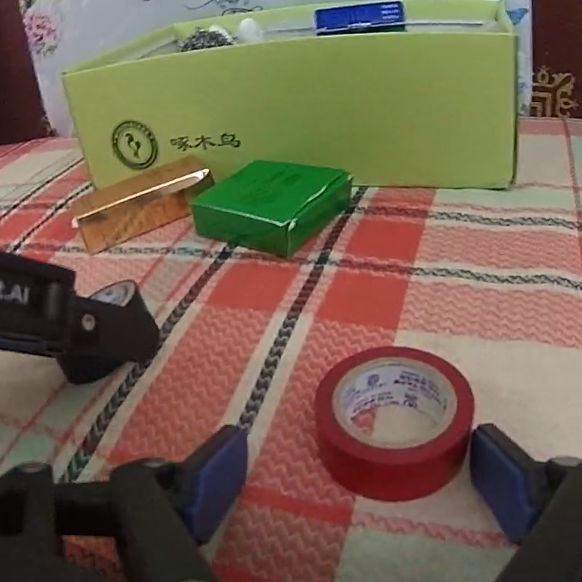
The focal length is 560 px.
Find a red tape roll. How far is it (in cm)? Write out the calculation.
Location: (377, 378)
Edges: (316, 423), (472, 423)
Span in pixels = 472 - 316 = 156 px
True span ≈ 4.3 cm
Distance = focal length * true span / span in pixels = 560 * 4.3 / 156 = 15.4 cm
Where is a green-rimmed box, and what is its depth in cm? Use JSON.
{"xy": [415, 108], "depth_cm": 27.5}
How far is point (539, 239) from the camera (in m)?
0.255
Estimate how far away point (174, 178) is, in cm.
29.1
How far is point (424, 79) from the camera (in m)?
0.264
